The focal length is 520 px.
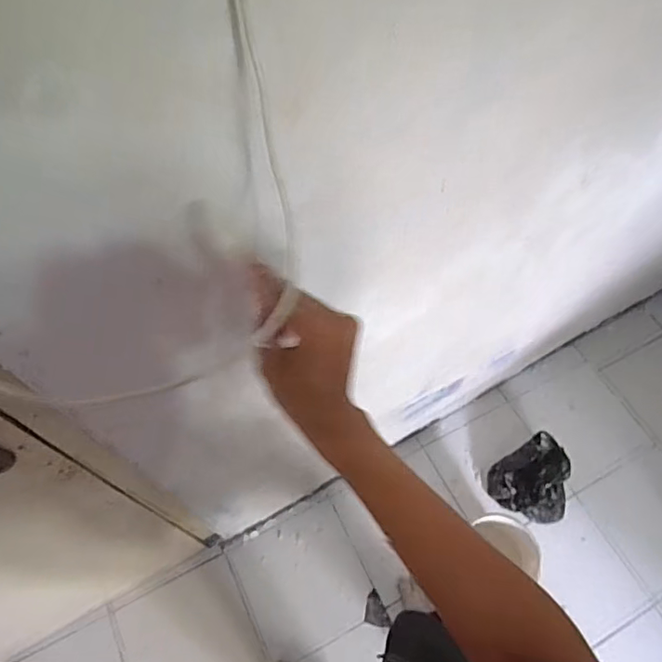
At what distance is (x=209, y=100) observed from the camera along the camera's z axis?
307mm

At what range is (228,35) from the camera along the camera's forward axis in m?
0.281

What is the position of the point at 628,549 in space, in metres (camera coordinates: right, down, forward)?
(0.788, 0.581, 1.392)

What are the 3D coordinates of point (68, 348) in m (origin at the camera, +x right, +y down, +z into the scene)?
(-0.210, 0.014, 0.420)

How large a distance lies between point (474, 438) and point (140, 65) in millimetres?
1418

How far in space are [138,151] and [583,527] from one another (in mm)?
1497

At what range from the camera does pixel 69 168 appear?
0.298 m

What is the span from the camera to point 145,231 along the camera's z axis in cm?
35.8

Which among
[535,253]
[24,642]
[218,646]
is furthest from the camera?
[218,646]

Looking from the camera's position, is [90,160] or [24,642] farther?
[24,642]

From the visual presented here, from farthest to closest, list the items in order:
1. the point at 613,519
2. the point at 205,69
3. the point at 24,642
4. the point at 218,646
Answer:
the point at 613,519 > the point at 218,646 > the point at 24,642 > the point at 205,69

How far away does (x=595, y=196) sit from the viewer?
2.506ft

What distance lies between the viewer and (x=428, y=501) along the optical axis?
1.233 ft

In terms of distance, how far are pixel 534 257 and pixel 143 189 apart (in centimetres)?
65.9

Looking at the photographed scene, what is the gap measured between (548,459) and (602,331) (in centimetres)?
51.6

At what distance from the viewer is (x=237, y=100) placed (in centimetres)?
31.7

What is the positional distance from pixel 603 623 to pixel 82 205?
1.547 meters

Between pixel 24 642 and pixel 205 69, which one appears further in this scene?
pixel 24 642

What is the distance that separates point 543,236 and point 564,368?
3.150 ft

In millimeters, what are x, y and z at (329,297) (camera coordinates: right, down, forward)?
(-2, -37, 577)

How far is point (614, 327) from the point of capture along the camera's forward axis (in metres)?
1.675

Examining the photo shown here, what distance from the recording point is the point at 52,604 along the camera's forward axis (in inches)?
42.81

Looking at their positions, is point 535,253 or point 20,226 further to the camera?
point 535,253
